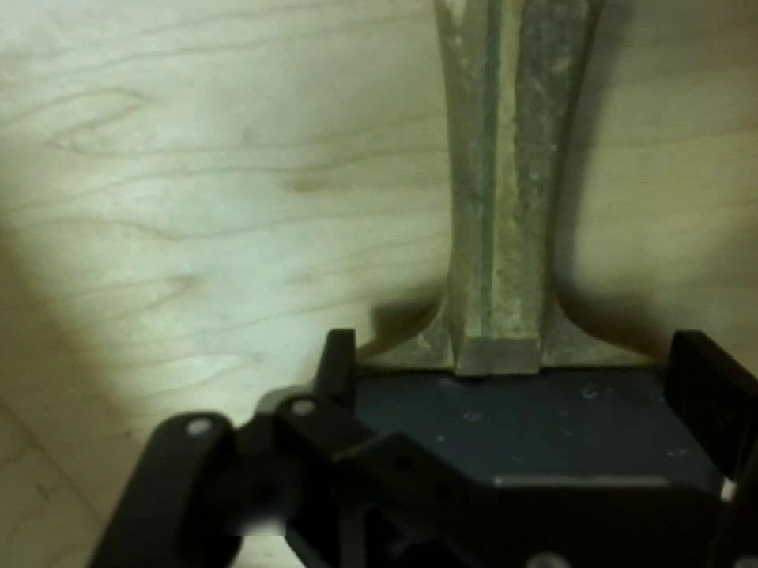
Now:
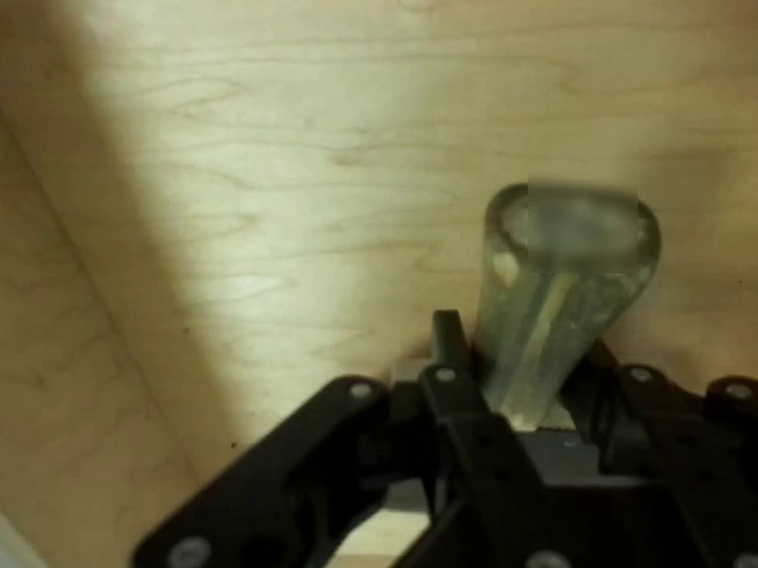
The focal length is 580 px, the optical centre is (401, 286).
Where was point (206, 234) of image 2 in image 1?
[132, 307]
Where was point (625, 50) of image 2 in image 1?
out of view
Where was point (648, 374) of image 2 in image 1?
on the gripper
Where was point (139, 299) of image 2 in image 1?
[57, 402]
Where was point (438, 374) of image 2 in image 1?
on the gripper
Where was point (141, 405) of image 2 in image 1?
[81, 539]
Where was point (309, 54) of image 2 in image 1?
[232, 37]
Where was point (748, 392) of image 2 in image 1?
on the gripper
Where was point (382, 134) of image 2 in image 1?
[353, 141]
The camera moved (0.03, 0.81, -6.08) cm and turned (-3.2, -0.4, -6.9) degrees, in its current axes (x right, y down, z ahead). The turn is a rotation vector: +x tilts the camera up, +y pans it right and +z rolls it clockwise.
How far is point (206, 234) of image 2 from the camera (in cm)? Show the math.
Same point in image 1: (132, 307)
Lens distortion: small
Without the rotation = (132, 307) rotated by (3.2, 0.4, 6.9) degrees = (138, 243)
Parallax in x = 138 - 206 = -68 px
Pixels from centre = 138 - 401 = -263 px
Depth = (focal length * move right - pixels from centre * move ahead) / parallax = (580 * 0.03 - (-263) * (-6.08)) / (-68) = (17.4 - 1599.04) / (-68) = -1581.64 / (-68) = 23.3 cm
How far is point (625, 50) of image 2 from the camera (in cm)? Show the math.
Same point in image 1: out of view, so can't triangulate
Estimated depth ≈ 17.9 cm
